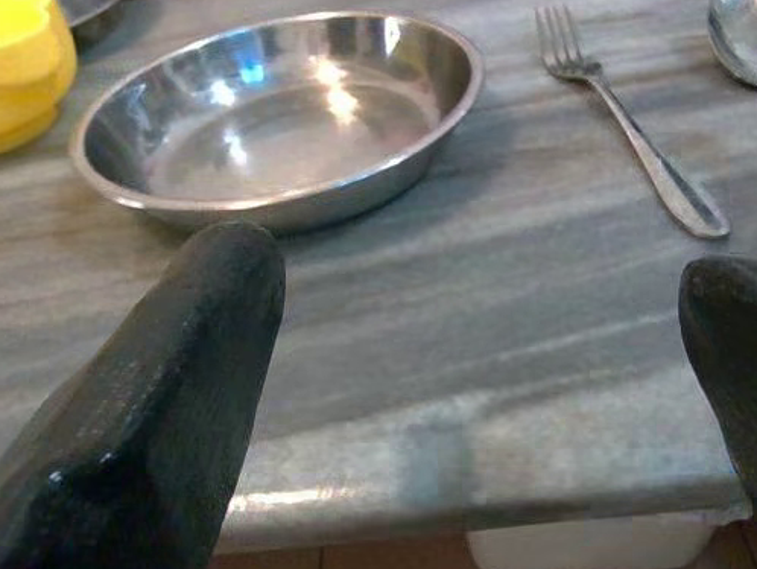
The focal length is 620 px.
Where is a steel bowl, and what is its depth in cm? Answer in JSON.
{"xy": [283, 123], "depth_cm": 28.4}
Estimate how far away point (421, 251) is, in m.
0.22
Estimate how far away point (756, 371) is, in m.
0.08
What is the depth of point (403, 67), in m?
0.29
